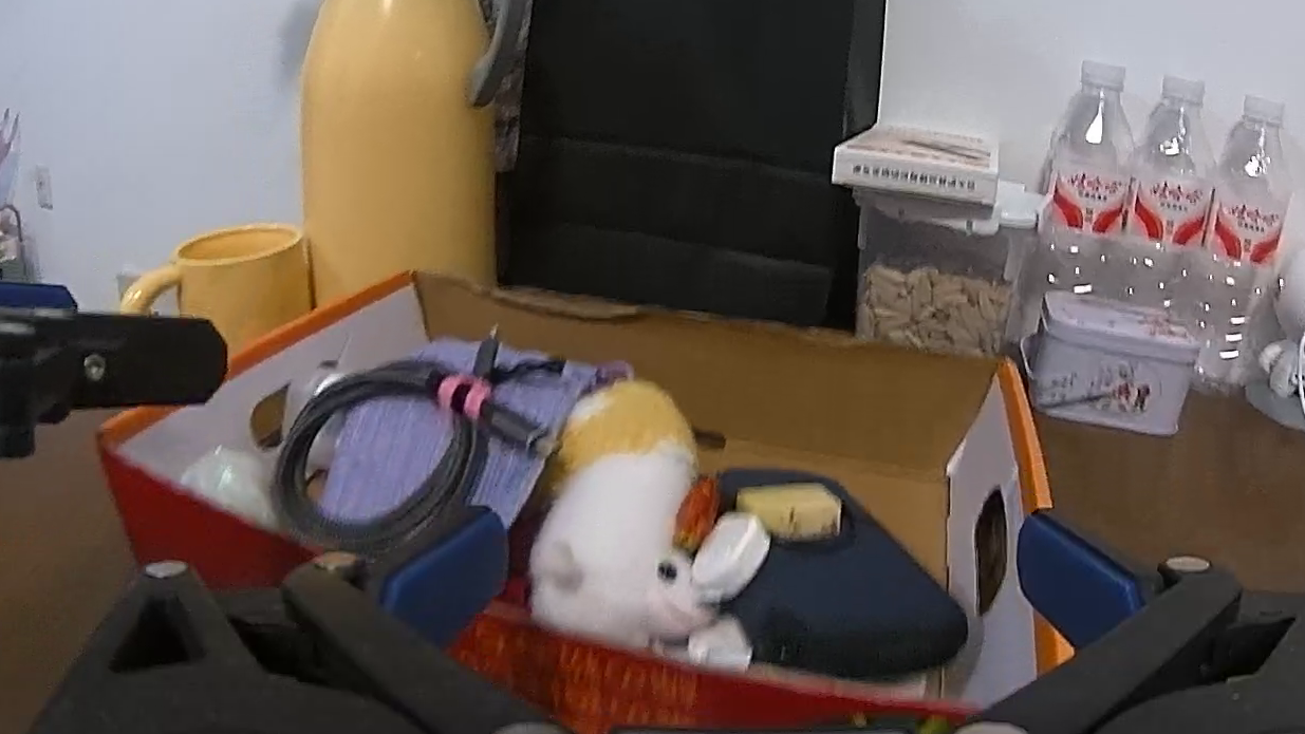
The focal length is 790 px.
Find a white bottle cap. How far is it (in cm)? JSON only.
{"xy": [724, 564], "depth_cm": 23.1}
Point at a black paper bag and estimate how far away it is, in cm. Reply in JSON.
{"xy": [707, 16], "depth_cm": 49.6}
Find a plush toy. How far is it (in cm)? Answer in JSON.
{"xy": [607, 573], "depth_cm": 22.8}
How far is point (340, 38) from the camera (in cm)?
41.6
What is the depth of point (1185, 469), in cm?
41.5
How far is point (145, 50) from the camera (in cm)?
85.0
